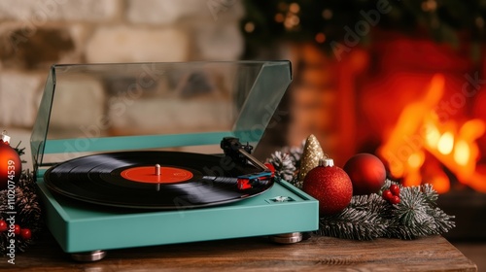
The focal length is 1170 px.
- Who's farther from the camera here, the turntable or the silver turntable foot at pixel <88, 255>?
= turntable
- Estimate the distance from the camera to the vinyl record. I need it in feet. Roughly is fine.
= 5
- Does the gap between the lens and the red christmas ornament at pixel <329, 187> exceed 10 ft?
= no
